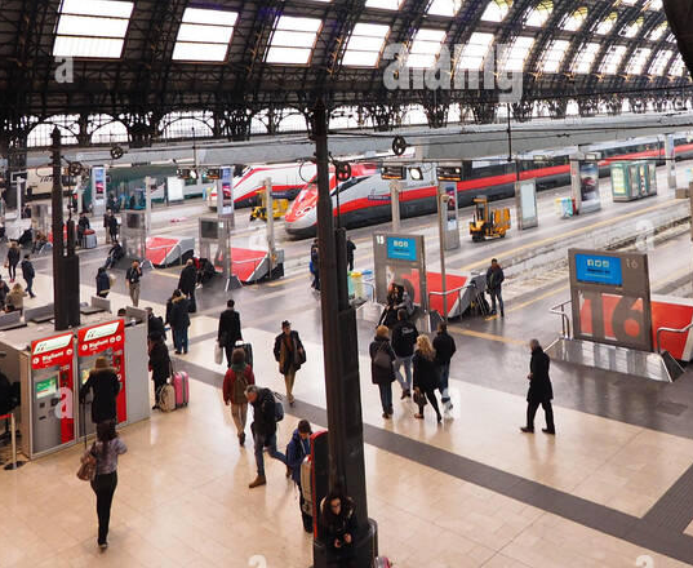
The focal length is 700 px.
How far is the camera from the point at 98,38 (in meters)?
32.2

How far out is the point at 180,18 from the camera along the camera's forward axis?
32.6 meters

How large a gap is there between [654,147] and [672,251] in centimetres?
1791

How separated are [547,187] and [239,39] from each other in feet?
62.0

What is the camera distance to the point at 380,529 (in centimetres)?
885

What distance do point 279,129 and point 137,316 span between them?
30.7m

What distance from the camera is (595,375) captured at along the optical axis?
13094 millimetres

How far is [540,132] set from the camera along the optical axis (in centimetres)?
2044

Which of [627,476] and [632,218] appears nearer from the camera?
[627,476]

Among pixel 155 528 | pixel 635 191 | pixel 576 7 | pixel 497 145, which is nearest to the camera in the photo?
pixel 155 528

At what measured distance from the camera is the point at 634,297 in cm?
1281

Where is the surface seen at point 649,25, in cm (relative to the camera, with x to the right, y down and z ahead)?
(2773, -2334, 5754)

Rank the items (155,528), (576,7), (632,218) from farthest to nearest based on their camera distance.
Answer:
1. (576,7)
2. (632,218)
3. (155,528)

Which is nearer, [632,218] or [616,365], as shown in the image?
[616,365]

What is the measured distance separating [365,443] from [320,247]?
16.1 feet

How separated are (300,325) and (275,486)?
25.3 feet

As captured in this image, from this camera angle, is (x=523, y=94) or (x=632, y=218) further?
(x=523, y=94)

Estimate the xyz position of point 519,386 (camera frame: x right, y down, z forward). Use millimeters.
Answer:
(3131, 1716, 12730)

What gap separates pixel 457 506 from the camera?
904cm

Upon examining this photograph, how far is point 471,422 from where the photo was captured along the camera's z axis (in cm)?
1145

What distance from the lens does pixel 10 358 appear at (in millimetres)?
11589

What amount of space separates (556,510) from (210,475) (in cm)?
466

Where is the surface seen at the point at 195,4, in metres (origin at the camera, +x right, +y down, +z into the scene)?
(-6.99, -13.17, 32.30)
